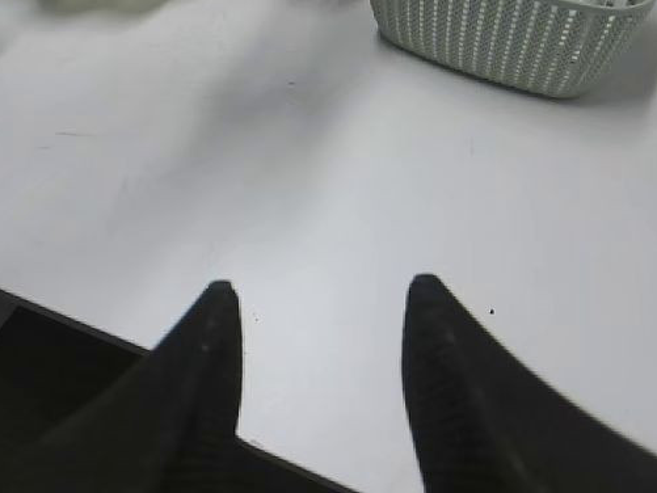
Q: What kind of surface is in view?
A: Table
Q: What left/right and up/down correction puts the basket seen at (x=512, y=12) dead ahead of the jaws?
A: Needs 12.3 centimeters to the right and 1.1 centimeters up to point at the basket seen at (x=512, y=12).
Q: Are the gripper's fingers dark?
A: Yes, the gripper's fingers are black.
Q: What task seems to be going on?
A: Unclear, perhaps reaching across a table
